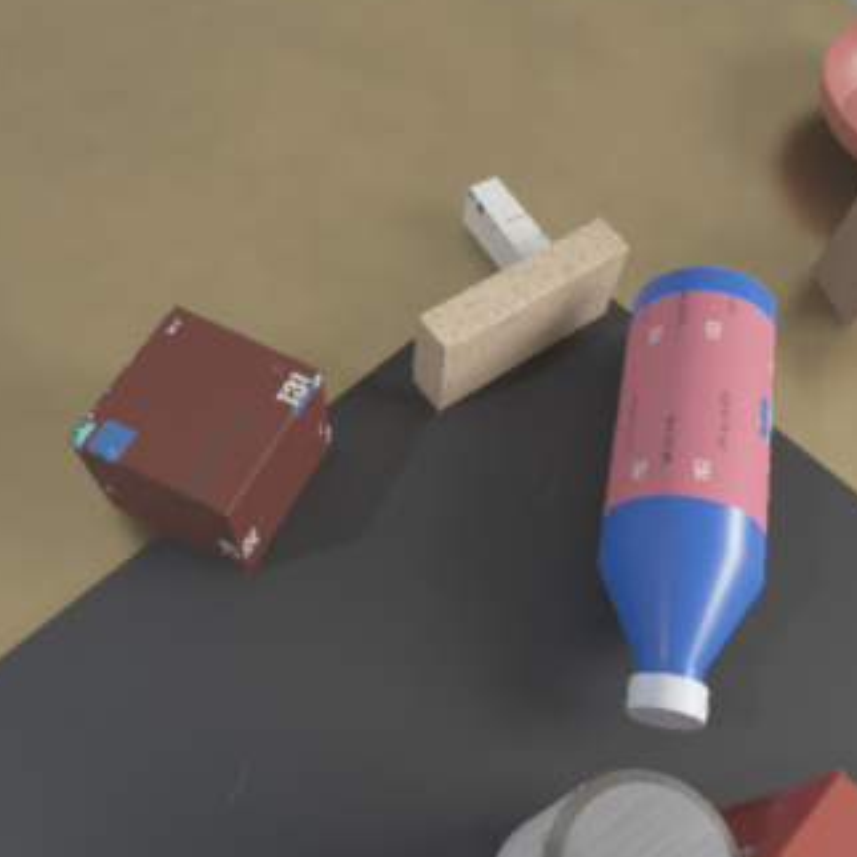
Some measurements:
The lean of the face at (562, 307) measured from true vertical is 0 degrees.
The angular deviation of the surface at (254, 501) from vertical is 1 degree.
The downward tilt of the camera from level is 61 degrees.
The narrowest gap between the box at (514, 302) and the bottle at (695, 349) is 0.6 inches.
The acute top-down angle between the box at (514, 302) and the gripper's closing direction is 35 degrees.
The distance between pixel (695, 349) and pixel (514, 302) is 3.3 inches.
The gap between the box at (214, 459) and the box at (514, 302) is 2.1 inches.
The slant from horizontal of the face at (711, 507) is 4 degrees.
